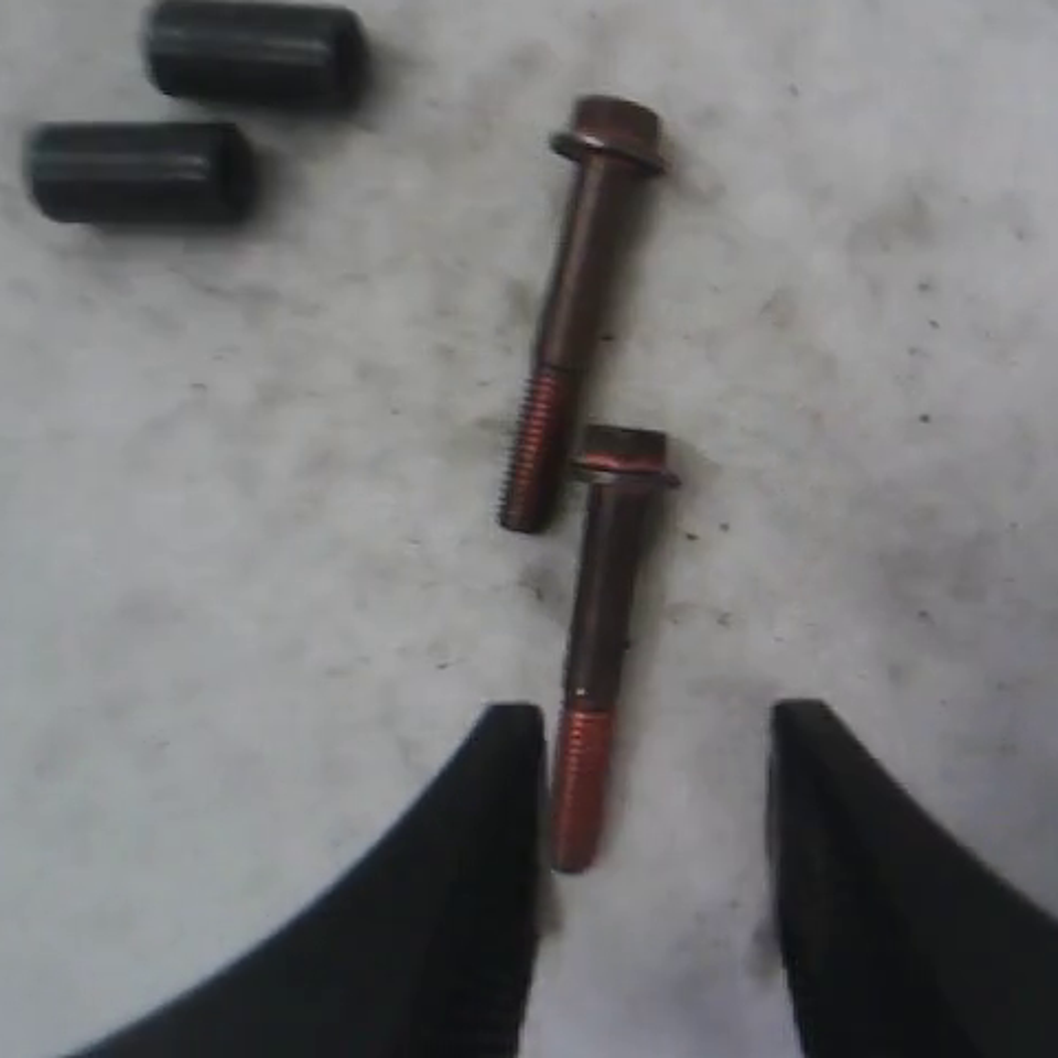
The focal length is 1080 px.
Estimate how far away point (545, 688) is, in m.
0.19
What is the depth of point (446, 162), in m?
0.19
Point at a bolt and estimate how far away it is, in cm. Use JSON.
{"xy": [624, 472], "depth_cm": 17.1}
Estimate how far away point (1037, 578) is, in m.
0.18
